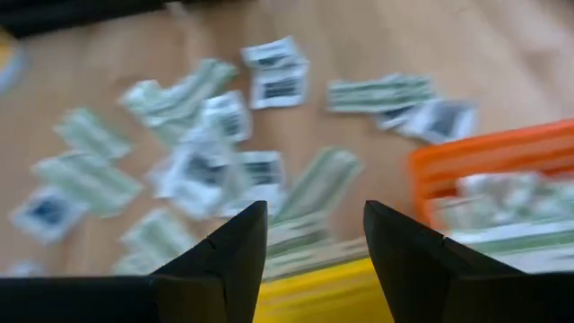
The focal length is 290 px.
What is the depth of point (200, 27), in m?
0.345
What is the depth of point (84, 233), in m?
0.230
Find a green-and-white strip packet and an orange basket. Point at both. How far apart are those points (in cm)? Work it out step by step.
Green-and-white strip packet: pixel (94, 183), depth ≈ 25.0 cm
Orange basket: pixel (533, 148), depth ≈ 17.8 cm
Gap across the image ≈ 32.0 cm
Depth gap = 25.0 − 17.8 = 7.2 cm
Straight-line distance = √(gap across the image² + depth gap²) = √(32.0² + 7.2²) = 32.8 cm
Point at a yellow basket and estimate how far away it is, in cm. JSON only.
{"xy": [285, 303], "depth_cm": 14.7}
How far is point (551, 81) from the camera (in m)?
0.249
